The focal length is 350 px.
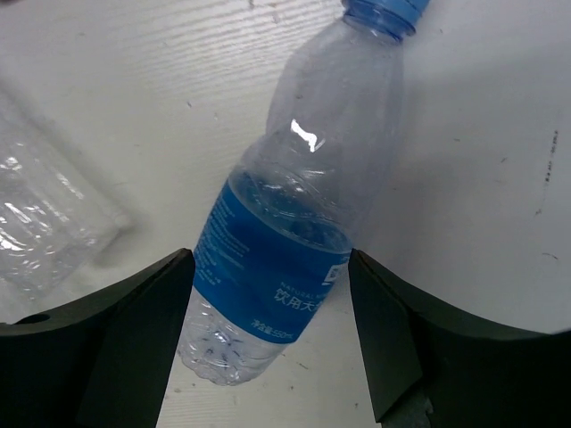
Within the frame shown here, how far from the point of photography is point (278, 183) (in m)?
0.172

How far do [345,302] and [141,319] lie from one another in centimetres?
15.8

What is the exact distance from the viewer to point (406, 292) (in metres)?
0.099

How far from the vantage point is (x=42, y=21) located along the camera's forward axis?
190mm

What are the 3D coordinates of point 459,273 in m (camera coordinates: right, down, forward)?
(0.105, 0.033, 0.209)

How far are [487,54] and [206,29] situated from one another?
138mm

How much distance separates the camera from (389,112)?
17.8 cm

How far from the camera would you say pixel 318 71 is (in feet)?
0.580

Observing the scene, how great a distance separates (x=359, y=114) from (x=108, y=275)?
20.7cm

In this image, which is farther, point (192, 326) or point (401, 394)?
point (192, 326)

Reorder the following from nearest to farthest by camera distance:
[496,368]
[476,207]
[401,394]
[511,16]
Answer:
[496,368] < [401,394] < [511,16] < [476,207]

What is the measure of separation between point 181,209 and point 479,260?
184 mm

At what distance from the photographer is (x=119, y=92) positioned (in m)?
0.199

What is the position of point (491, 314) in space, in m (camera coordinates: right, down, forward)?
(0.129, 0.060, 0.217)

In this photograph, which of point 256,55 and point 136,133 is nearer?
point 256,55

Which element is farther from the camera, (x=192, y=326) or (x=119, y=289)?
(x=192, y=326)

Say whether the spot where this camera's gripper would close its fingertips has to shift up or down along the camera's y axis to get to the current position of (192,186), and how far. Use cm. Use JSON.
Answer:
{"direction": "up", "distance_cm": 3.7}

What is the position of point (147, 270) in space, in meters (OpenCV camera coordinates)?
(-0.046, 0.017, 0.117)

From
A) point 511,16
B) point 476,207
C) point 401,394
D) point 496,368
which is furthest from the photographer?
point 476,207

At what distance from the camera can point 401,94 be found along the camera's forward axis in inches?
6.90

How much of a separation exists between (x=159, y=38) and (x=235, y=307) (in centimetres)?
14.7

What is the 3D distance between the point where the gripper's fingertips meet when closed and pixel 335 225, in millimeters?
42

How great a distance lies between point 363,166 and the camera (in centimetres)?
18.1

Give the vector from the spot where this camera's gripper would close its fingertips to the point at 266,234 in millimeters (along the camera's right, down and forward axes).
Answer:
(-3, -10, 15)

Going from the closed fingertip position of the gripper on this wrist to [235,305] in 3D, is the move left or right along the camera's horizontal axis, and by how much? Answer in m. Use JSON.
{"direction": "left", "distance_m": 0.020}

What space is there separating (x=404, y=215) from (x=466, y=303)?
0.237ft

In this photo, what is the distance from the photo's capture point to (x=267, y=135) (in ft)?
0.631
